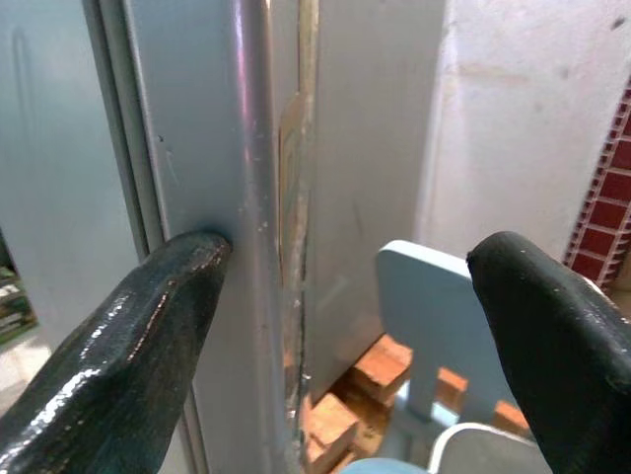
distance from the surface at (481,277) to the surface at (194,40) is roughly 0.09 m
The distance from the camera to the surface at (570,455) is 0.07 m.
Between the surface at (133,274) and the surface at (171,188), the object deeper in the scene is the surface at (171,188).
